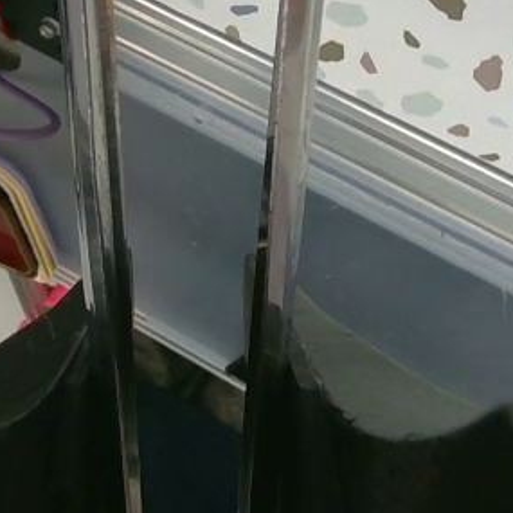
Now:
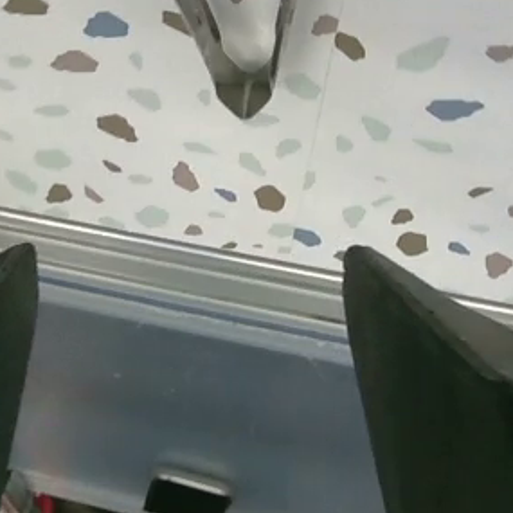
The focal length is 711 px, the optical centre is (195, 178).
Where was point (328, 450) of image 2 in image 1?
[455, 376]
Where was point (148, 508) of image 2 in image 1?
[229, 371]
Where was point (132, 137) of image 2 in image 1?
[457, 15]
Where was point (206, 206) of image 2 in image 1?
[492, 109]
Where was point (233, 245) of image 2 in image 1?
[494, 158]
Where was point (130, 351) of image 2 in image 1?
[306, 227]
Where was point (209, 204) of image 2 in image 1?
[497, 109]
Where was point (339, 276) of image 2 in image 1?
out of view
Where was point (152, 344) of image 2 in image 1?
[335, 227]
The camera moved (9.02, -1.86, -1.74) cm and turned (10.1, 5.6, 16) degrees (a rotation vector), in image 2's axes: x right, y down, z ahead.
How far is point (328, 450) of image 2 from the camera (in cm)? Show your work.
In image 1: (455, 376)
Lens distortion: small
With the camera's turn undone = (455, 376) rotated by (-10.1, -5.6, -16) degrees = (454, 434)
Disparity in x = 454 - 328 = 126 px
Pixels from centre = 454 - 195 = 259 px
Depth = (focal length · move right - pixels from centre · move ahead) / disparity = (711 · 9.02 - 259 · (-1.74)) / 126 = (6413.22 - (-450.66)) / 126 = 6863.88 / 126 = 54.5 cm
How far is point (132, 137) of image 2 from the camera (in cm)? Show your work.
In image 1: (457, 15)
Lens distortion: small
With the camera's turn undone = (457, 15) rotated by (-10.1, -5.6, -16) degrees = (340, 92)
Disparity in x = 340 - 132 = 208 px
Pixels from centre = 340 - 195 = 145 px
Depth = (focal length · move right - pixels from centre · move ahead) / disparity = (711 · 9.02 - 145 · (-1.74)) / 208 = (6413.22 - (-252.3)) / 208 = 6665.52 / 208 = 32.0 cm
